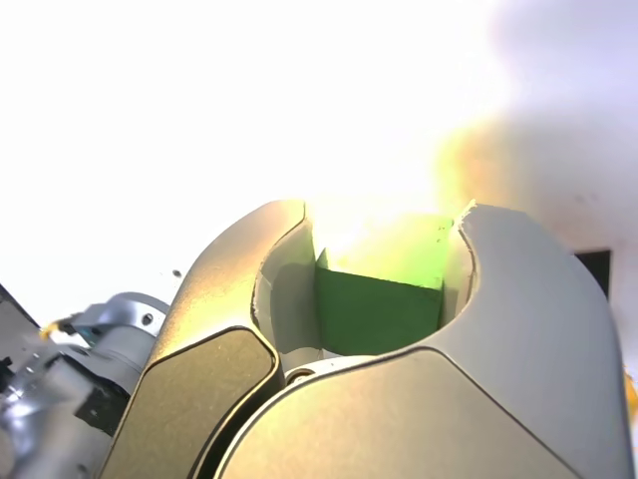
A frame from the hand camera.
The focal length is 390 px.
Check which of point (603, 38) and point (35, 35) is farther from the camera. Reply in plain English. Looks like point (35, 35).
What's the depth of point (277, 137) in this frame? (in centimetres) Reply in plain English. Somewhere near 25.5 centimeters.
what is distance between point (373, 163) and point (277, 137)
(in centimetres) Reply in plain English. Around 6.5 centimeters.
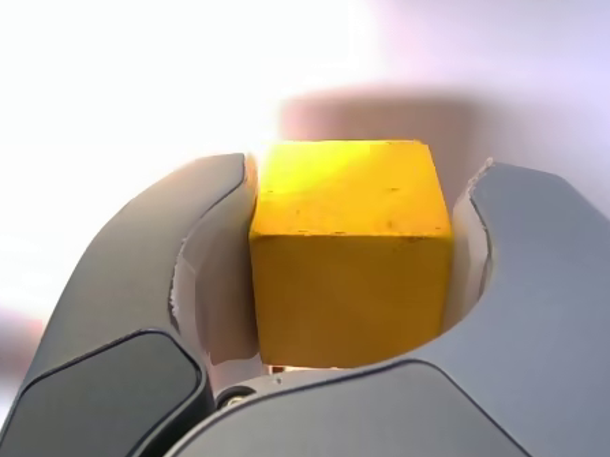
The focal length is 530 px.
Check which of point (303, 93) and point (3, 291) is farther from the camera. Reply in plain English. Looks like point (3, 291).
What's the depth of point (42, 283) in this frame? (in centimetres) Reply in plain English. Somewhere near 26.6 centimeters.
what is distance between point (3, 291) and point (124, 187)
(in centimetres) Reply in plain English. Around 10.6 centimeters.
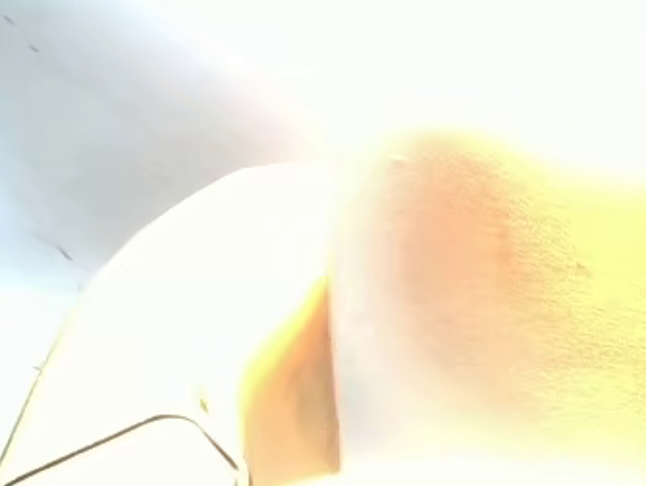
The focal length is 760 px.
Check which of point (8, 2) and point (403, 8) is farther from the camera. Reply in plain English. Looks like point (8, 2).
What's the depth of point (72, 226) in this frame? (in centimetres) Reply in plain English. Somewhere near 27.7 centimeters.
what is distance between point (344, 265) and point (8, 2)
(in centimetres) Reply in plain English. Around 13.2 centimeters.
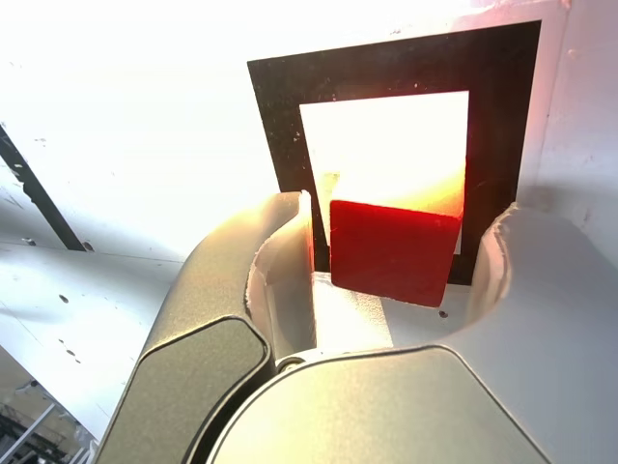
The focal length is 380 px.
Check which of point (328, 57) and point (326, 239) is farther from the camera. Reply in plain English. Looks like point (326, 239).
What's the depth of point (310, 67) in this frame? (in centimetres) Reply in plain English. Somewhere near 13.7 centimeters.
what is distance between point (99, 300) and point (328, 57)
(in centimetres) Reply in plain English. Around 27.9 centimeters.
